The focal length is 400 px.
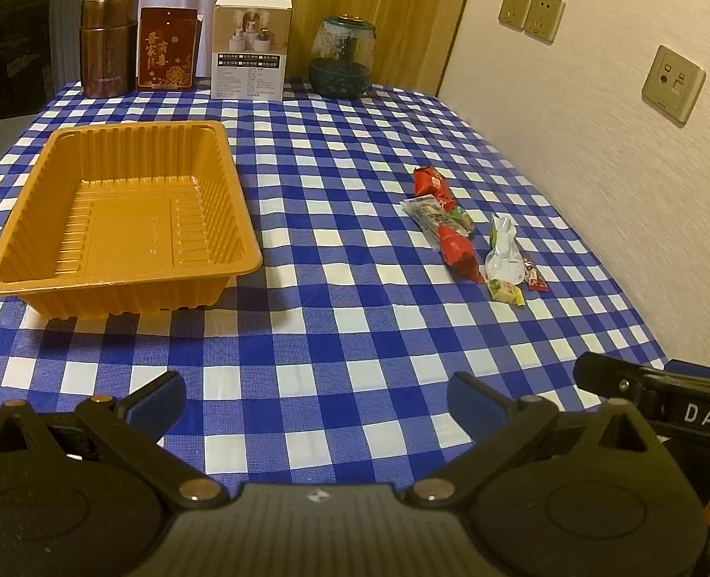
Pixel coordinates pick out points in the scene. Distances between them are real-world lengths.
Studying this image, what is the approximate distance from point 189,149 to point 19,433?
0.433 metres

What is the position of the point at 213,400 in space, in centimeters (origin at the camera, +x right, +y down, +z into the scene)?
(-9.7, 7.9, 25.9)

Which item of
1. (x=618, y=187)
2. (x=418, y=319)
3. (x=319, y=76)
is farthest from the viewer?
(x=319, y=76)

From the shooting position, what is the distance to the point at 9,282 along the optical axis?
0.701 feet

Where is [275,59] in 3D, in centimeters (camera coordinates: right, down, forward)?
(-13.2, -40.1, 60.6)

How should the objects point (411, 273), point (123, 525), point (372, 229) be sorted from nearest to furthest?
point (123, 525) → point (411, 273) → point (372, 229)

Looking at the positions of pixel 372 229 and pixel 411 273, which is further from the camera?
pixel 372 229

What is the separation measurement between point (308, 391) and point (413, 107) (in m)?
0.703

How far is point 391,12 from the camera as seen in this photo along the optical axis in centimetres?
71.6

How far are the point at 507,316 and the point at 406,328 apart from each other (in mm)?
120

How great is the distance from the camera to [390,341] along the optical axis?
335mm

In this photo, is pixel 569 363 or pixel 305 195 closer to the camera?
pixel 569 363

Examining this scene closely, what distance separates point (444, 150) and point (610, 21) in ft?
1.260

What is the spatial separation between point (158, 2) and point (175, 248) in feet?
4.751

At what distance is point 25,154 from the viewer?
0.398 meters

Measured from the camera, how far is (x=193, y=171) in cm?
44.3

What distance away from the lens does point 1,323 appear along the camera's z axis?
0.235 m

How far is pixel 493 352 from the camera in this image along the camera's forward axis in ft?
1.150

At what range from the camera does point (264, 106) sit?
637mm

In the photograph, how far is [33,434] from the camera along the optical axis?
60 millimetres

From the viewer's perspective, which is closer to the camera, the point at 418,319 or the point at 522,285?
the point at 418,319

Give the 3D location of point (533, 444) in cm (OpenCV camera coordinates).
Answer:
(4.0, 3.4, 7.7)

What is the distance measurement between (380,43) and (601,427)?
0.900 meters
